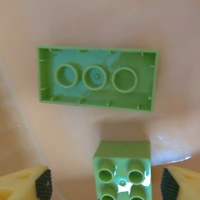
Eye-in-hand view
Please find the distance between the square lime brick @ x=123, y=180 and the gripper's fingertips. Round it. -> 2 centimeters
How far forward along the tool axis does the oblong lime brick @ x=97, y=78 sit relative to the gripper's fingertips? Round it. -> 3 centimeters
